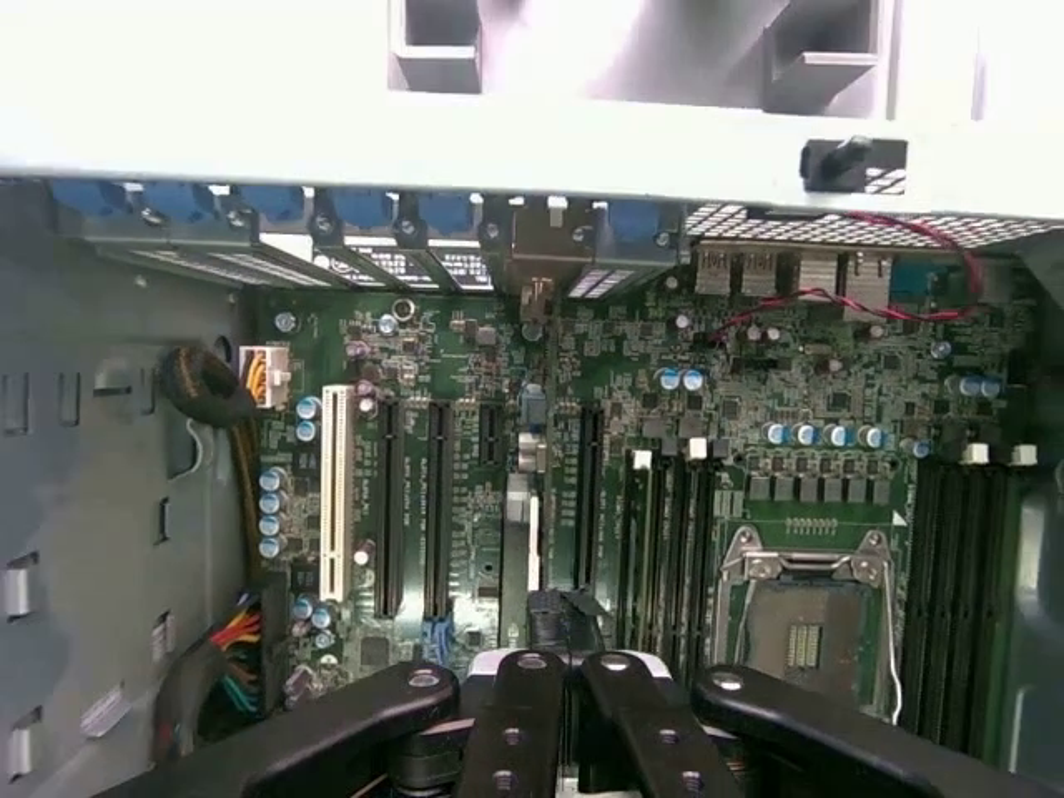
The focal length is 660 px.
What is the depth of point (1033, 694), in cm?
27.2
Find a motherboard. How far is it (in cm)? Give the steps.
Pixel: (692, 477)
Edges: (264, 464), (917, 489)
Span in pixels = sqrt((917 - 264)^2 + (489 - 464)^2) = 653 px
Actual span: about 27.4 cm
Distance from the camera = focal length * actual span / span in pixels = 660 * 27.4 / 653 = 27.7 cm
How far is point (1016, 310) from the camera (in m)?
0.272
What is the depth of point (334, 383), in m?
0.267
